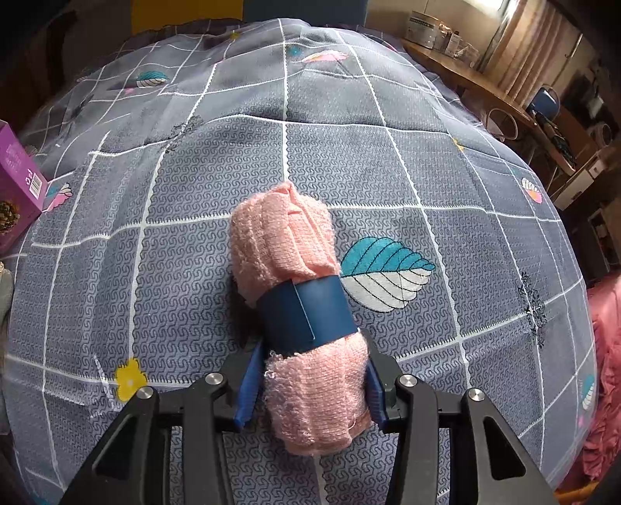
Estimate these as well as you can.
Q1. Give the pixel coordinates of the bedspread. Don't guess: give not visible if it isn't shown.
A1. (194, 194)

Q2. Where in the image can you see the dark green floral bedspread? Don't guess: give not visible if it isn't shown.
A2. not visible

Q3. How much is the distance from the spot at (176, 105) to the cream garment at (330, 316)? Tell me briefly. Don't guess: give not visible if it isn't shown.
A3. not visible

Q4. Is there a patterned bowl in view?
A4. Nope.

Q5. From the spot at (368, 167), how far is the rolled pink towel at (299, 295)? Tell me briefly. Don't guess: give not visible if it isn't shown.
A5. I get 14.2 cm.

